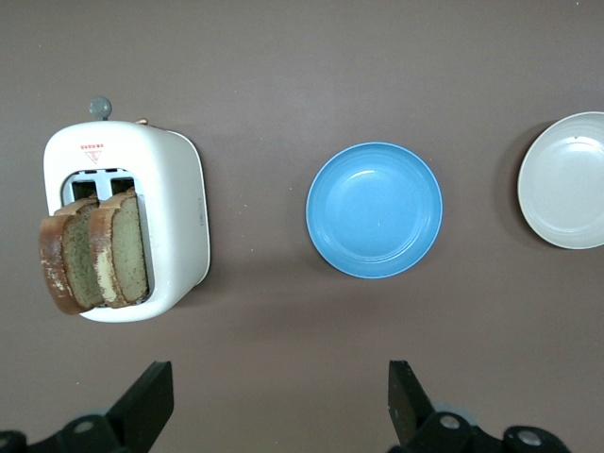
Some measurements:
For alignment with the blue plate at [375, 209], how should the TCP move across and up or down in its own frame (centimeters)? 11.4 centimeters to the right, then 6.0 centimeters up
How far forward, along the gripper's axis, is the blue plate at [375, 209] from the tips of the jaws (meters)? 0.390 meters
